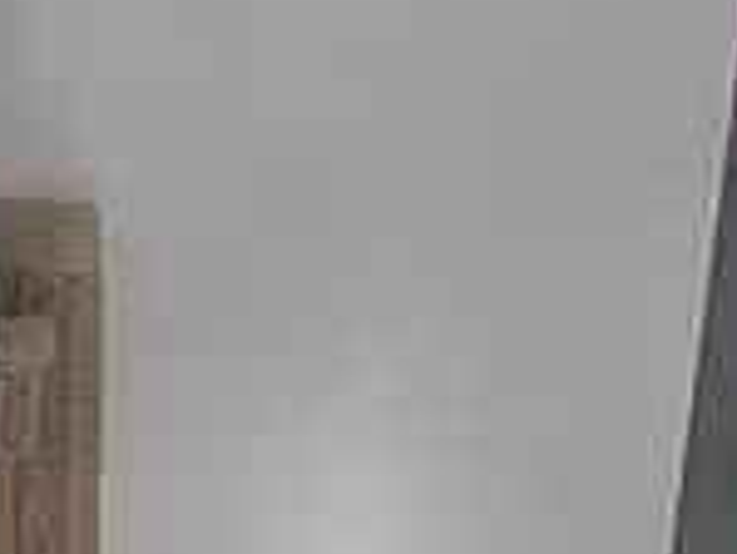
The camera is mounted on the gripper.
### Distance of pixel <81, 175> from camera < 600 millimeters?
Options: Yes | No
Yes

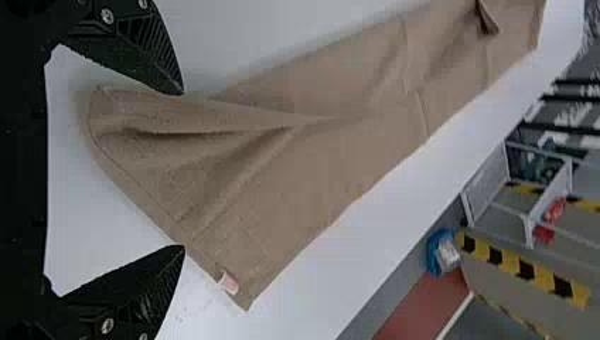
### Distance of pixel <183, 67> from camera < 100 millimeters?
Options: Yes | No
No

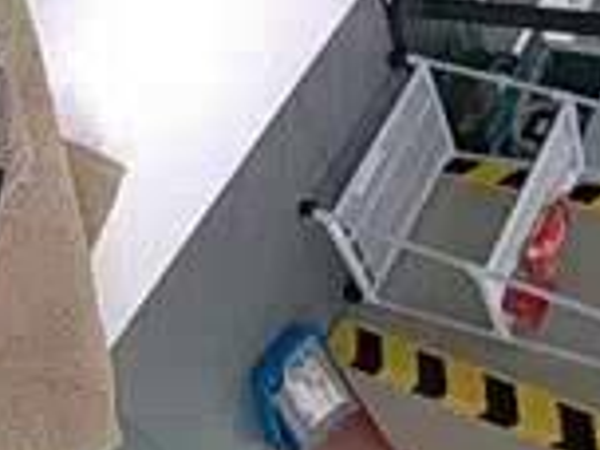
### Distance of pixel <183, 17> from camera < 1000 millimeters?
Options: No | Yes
Yes

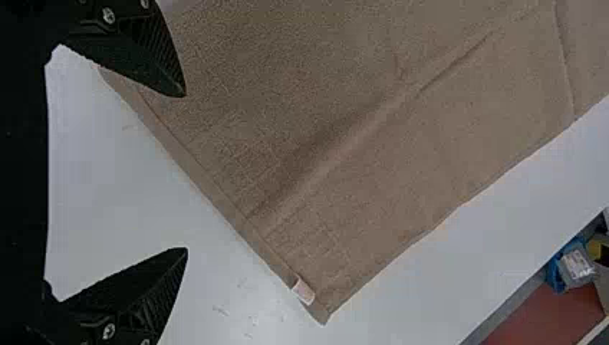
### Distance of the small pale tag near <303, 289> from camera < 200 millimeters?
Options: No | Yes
No

